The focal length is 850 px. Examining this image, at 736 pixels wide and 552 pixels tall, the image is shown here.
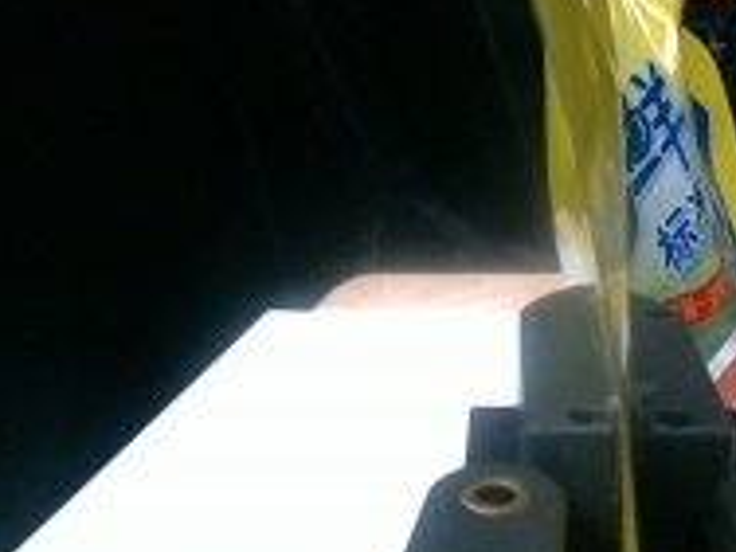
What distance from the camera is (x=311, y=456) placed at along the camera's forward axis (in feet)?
1.33

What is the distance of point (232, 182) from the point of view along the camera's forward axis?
4.148 feet

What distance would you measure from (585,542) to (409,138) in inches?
51.79

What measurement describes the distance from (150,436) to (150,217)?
72.5 centimetres

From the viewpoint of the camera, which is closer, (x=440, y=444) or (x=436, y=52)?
(x=440, y=444)

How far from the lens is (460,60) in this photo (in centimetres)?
132.5

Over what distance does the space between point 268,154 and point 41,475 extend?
1.779 feet

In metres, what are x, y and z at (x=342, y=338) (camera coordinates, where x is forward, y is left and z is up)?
(0.490, 0.012, -0.036)

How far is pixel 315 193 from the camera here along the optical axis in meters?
1.37

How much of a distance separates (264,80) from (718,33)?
37.85 inches

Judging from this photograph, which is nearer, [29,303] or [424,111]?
[29,303]

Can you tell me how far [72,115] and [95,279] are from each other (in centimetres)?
19.8

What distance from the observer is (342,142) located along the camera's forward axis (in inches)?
51.86

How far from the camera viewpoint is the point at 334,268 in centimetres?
139.4

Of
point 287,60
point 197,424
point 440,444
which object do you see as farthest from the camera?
point 287,60

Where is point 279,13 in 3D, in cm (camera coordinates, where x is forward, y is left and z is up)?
(124.4, 11.5, 36.4)

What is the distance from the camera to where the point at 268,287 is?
4.274ft

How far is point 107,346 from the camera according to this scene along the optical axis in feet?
3.65

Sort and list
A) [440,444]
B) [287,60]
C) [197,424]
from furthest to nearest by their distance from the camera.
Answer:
1. [287,60]
2. [197,424]
3. [440,444]

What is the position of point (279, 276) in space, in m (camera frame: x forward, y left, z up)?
(1.320, 0.125, -0.002)

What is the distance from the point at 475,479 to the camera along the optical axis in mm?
74

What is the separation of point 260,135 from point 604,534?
125.6cm
